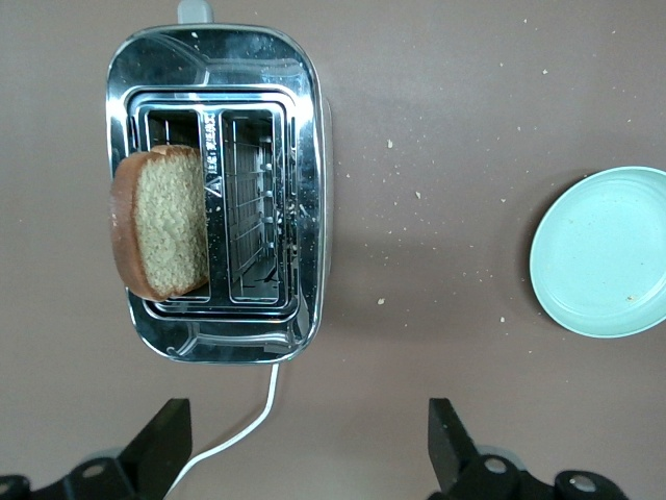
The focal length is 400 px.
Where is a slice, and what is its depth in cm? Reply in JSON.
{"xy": [158, 213], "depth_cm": 26.2}
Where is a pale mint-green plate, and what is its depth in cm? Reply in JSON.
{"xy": [597, 257], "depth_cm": 47.0}
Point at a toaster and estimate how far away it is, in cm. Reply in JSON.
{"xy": [230, 91], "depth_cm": 26.8}
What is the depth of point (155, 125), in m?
0.28
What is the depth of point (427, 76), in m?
0.43
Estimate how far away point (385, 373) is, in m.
0.51
